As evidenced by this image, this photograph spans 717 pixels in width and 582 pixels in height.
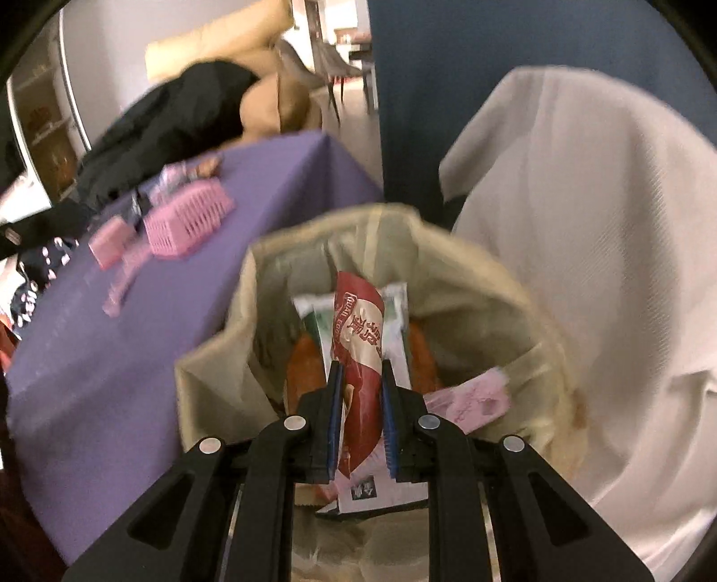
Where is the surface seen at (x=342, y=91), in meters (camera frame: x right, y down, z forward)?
(-0.217, -2.748, 2.864)

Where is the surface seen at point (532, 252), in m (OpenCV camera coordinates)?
(0.104, -0.029, 0.142)

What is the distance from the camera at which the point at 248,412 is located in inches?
5.56

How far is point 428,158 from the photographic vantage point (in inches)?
13.12

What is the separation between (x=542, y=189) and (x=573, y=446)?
15.3 cm

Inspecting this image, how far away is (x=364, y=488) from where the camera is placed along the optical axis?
9.7cm

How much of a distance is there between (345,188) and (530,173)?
1.070 feet

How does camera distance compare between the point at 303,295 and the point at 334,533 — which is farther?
the point at 303,295

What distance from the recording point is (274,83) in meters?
0.418

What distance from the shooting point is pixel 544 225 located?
0.126 meters

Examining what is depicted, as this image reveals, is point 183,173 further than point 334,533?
Yes

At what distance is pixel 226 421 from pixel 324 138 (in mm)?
377

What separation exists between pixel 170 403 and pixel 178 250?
0.430 feet

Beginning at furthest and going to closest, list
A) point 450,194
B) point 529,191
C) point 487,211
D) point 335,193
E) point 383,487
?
point 335,193
point 450,194
point 487,211
point 529,191
point 383,487

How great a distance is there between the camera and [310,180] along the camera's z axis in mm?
305

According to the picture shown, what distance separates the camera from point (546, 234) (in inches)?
5.01

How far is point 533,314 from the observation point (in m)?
0.147
